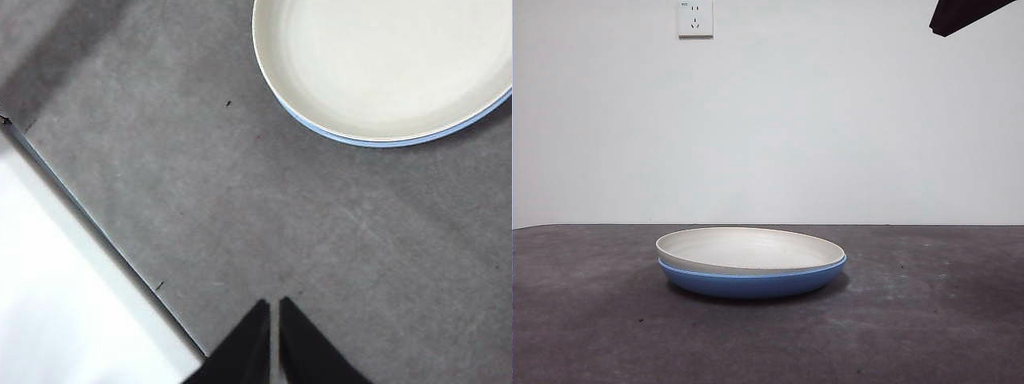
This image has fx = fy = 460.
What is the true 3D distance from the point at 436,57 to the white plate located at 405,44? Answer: Looks like 2.5 cm.
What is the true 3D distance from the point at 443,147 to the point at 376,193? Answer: Looks like 5.5 cm.
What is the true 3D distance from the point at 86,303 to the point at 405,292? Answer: Looks like 25.0 cm.
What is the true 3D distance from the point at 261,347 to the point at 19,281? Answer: Looks like 37.6 cm.
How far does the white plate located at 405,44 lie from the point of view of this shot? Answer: Depth: 33.1 cm.
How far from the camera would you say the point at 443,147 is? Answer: About 31.0 cm.
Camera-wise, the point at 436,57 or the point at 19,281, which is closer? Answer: The point at 436,57 sits closer.
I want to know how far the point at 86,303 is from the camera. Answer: The camera is 37.5 cm from the point at 86,303.
